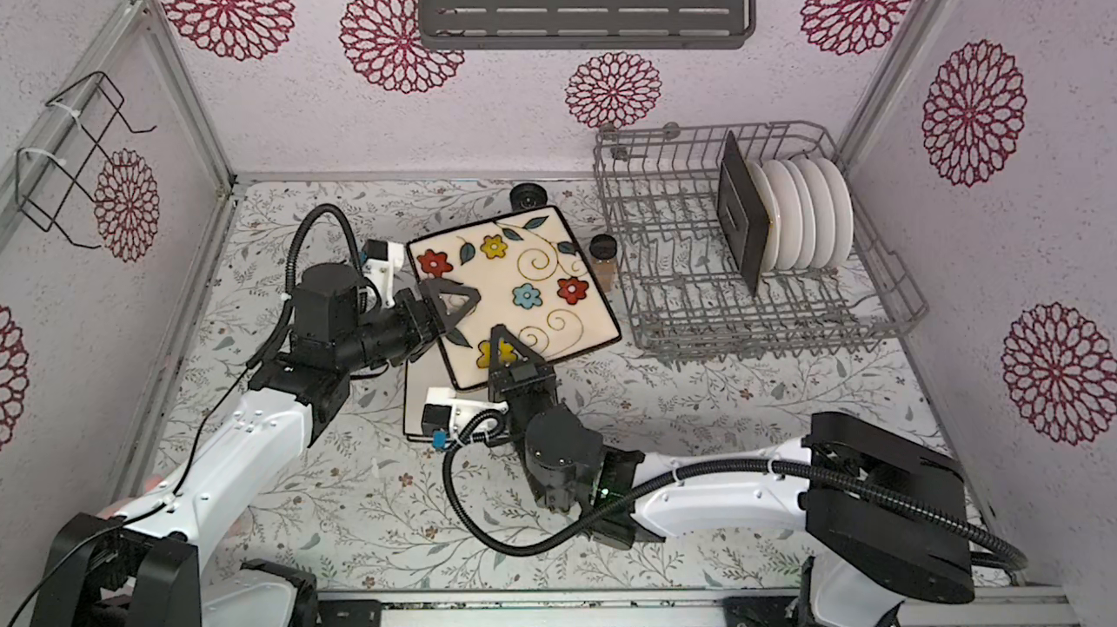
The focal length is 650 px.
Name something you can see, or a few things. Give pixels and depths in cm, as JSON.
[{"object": "salt grinder black lid", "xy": [523, 194], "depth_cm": 104.5}, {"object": "grey wire dish rack", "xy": [683, 293], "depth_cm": 106.2}, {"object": "small amber spice jar", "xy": [603, 247], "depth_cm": 100.1}]
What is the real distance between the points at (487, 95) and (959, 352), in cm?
84.3
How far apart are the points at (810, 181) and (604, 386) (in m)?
0.45
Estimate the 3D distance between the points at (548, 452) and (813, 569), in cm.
32.7
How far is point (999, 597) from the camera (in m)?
0.79
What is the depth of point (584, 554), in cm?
81.2
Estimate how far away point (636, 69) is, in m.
1.12
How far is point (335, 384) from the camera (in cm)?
63.6
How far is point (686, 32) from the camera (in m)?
0.96
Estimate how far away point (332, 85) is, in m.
1.12
